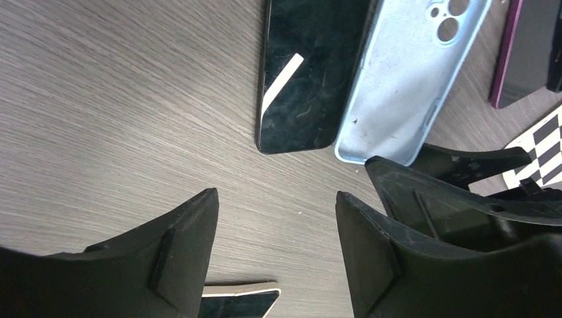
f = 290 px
Operator: Is the black phone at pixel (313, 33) farther right than the robot hand?
a. Yes
b. No
Robot: a
Operator: The gripper should back off from the phone case at pixel (414, 54); which way should it move sideways?
a. left
b. right
Robot: a
Operator: Suppose the gripper extends 60 mm forward. Do the fingertips end up short of the point level with the black phone?
a. No
b. Yes
Robot: b
